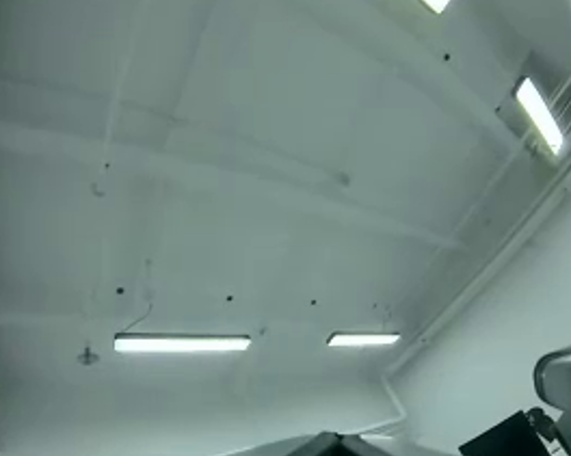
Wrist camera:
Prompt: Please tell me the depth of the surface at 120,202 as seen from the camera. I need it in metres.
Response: 2.424

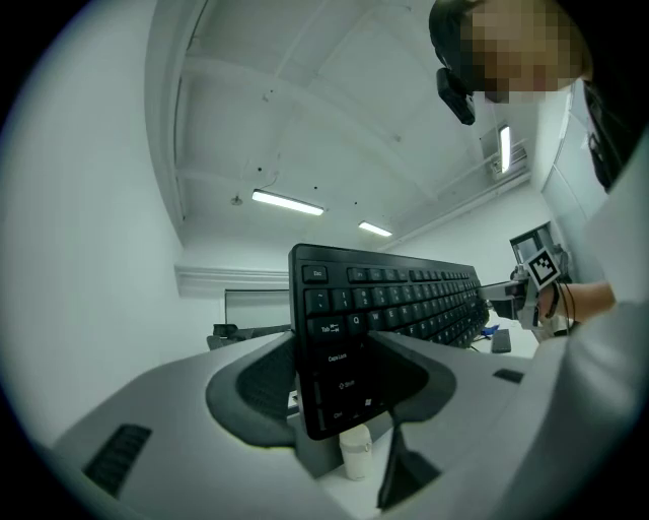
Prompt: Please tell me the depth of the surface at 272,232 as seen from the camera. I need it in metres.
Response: 3.390

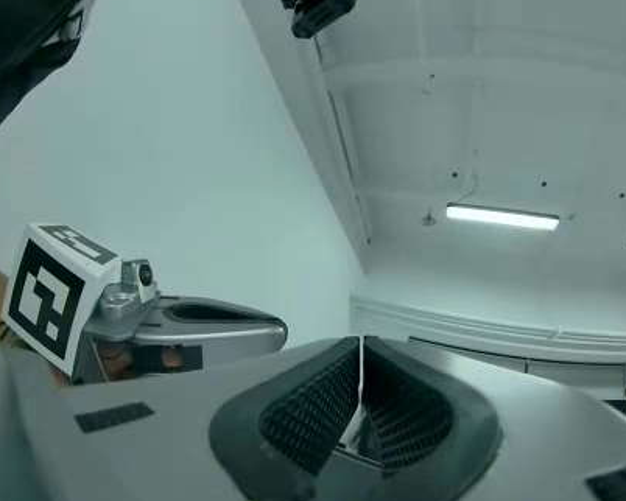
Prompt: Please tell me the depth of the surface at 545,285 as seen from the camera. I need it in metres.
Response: 2.292

